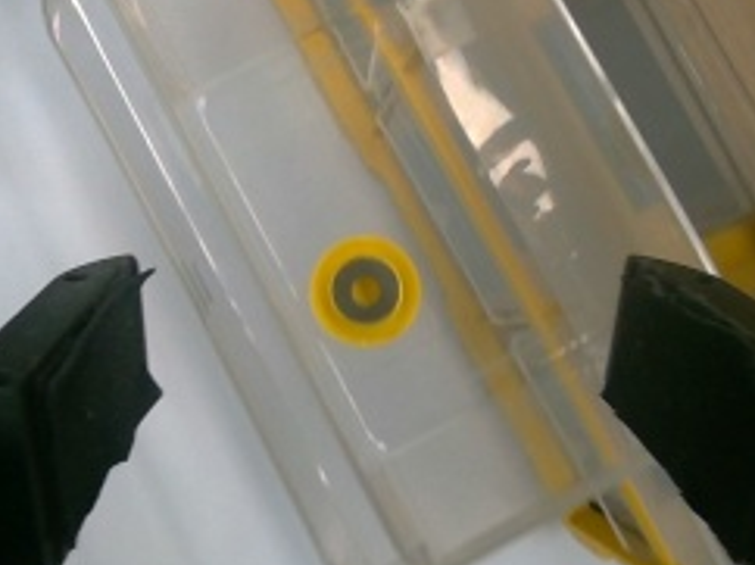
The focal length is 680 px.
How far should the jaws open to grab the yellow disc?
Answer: 6.3cm.
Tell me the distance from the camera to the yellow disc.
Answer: 40.0cm.
